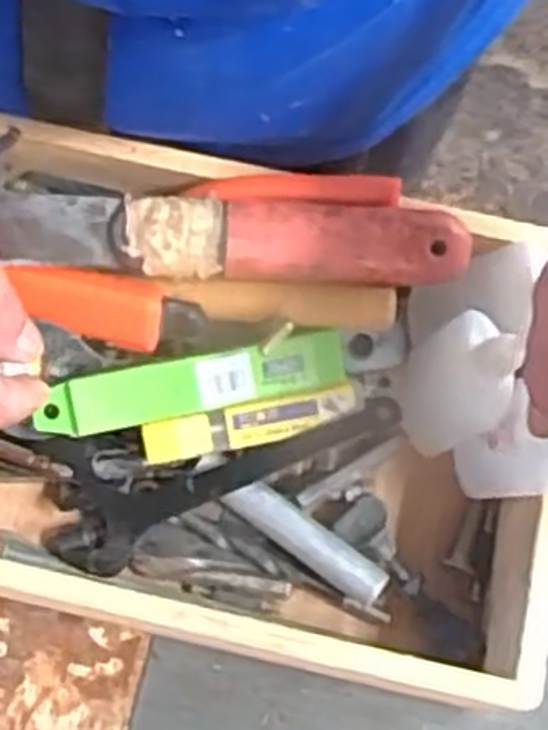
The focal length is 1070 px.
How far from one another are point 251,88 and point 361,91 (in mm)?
59

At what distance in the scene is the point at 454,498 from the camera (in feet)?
1.591

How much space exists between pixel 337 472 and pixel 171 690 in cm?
11.9

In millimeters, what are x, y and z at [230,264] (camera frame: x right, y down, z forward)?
(-18, -41, 436)

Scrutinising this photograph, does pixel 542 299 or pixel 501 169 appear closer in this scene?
pixel 542 299

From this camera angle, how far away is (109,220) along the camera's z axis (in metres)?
0.433

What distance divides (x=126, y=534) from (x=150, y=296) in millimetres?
100

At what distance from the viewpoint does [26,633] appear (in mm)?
461

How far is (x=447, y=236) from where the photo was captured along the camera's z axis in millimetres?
445

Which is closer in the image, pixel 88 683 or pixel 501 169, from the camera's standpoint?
pixel 88 683

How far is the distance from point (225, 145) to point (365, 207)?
0.228ft

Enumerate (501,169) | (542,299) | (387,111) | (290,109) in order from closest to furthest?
(542,299) < (290,109) < (387,111) < (501,169)

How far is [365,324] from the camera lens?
1.480 ft

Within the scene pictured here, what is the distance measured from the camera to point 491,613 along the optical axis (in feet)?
1.493

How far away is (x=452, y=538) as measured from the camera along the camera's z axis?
47.9 cm

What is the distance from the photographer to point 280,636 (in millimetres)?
406

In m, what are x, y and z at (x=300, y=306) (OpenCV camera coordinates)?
(0.010, -0.024, 0.442)

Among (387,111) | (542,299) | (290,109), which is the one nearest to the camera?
(542,299)

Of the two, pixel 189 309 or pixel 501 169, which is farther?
pixel 501 169

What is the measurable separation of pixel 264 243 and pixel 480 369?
99mm

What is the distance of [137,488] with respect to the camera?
1.535 ft

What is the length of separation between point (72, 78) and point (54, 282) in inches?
3.73

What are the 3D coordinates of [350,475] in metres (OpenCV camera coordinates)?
(0.033, 0.049, 0.472)
